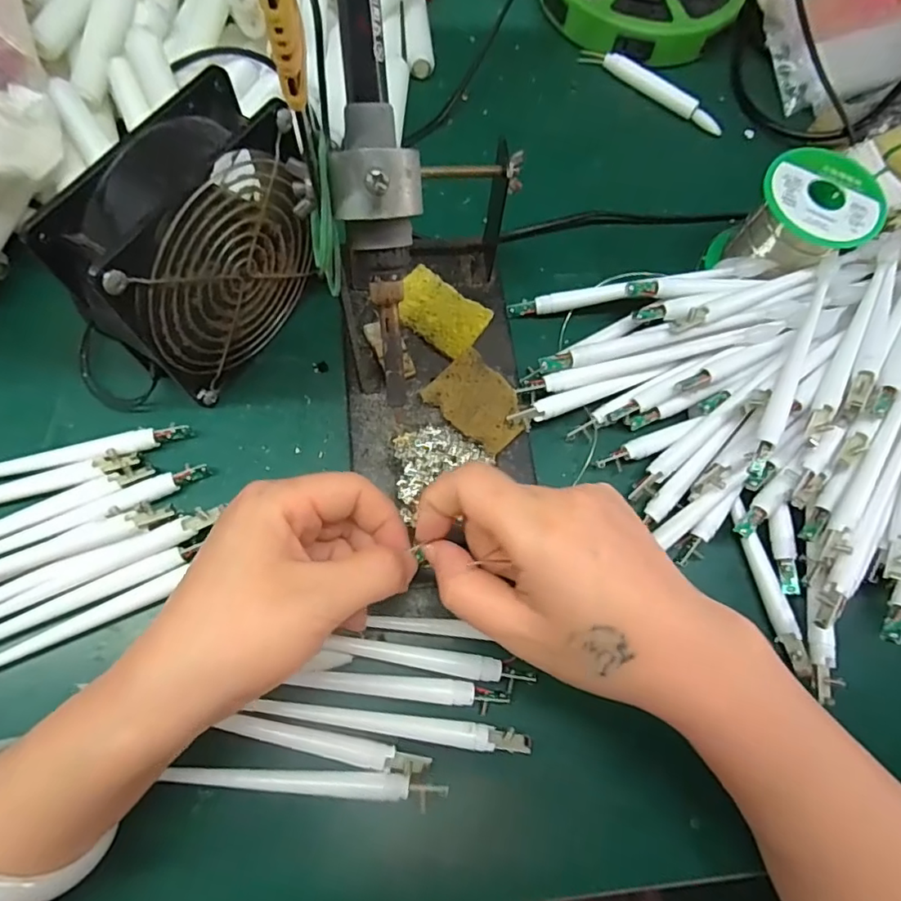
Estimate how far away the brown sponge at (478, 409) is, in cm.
30.4
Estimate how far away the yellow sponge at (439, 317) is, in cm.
32.7
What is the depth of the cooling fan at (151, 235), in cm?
27.2
